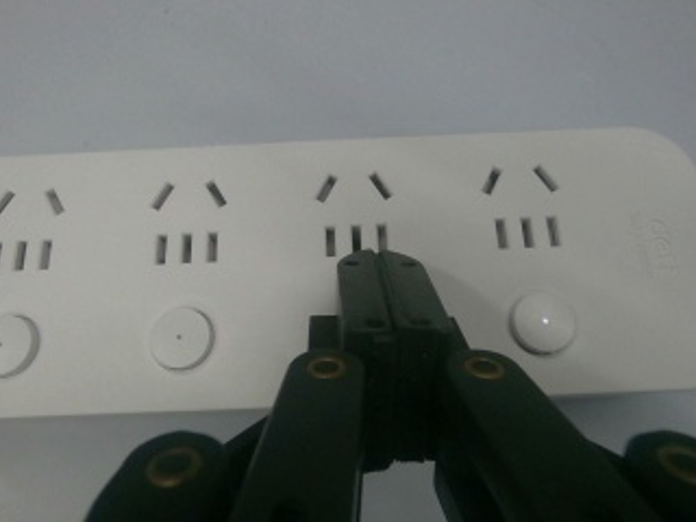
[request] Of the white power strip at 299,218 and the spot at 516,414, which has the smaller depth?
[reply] the spot at 516,414
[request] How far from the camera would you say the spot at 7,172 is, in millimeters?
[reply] about 119 mm
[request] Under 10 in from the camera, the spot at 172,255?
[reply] yes
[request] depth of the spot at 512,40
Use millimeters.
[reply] about 172 mm
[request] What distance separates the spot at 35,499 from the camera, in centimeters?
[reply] about 12.6 cm
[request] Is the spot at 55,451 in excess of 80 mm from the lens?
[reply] yes
